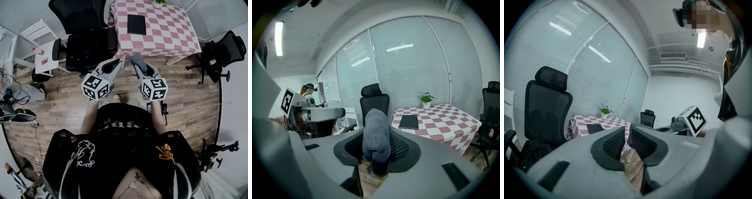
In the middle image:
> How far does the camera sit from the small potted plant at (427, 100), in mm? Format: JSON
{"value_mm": 559}
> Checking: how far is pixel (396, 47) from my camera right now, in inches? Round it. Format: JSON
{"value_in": 27}
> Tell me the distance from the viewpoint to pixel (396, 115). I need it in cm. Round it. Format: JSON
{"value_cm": 65}
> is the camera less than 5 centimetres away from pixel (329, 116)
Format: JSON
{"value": false}
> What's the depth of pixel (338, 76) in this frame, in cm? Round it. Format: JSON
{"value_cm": 129}
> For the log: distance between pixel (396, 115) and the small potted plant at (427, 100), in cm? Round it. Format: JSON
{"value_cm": 40}
